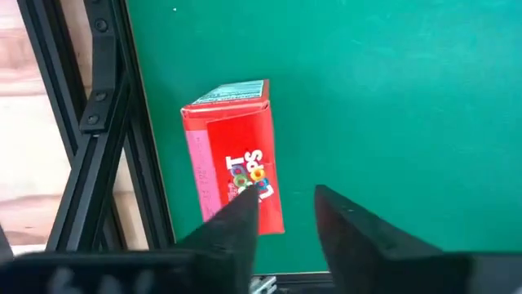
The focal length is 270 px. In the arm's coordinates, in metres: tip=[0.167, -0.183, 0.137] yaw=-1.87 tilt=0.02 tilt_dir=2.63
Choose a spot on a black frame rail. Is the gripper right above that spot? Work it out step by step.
Black frame rail: pixel (122, 122)
Where the gripper would land: (275, 114)
Gap right in the image ≈ -0.112 m
Gap up in the image ≈ 0.008 m (as if seen from straight overhead; perspective puts the point's pixel below the landing spot)
Image right, in the arm's axes = (cos(yaw), sin(yaw)) = (cos(-1.87), sin(-1.87)) = (-0.295, -0.956)
Image up, in the arm's axes = (-sin(yaw), cos(yaw)) = (0.956, -0.295)
Move = gap right × image right + gap up × image up = -0.112 × (-0.295, -0.956) + 0.008 × (0.956, -0.295) = (0.041, 0.105) m
New position = tip + move = (0.167, -0.183) + (0.041, 0.105) = (0.208, -0.078) m
Length of the move = √(0.041² + 0.105²) = 0.113 m
Lined up (within 0.02 m)? 0.113 ≥ 0.02, so no
